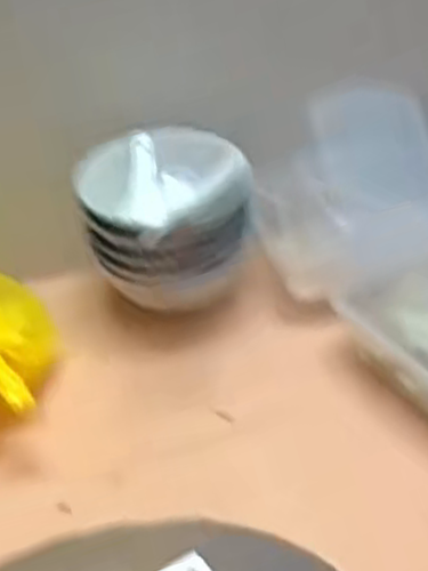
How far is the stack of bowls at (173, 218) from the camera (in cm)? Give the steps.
Endpoints: (164, 126), (164, 311)
True span ≈ 17.2 cm
Span in pixels = 311 - 126 = 185 px
Focal length ≈ 860 px
Distance = focal length × true span / span in pixels = 860 × 17.2 / 185 = 80.0 cm
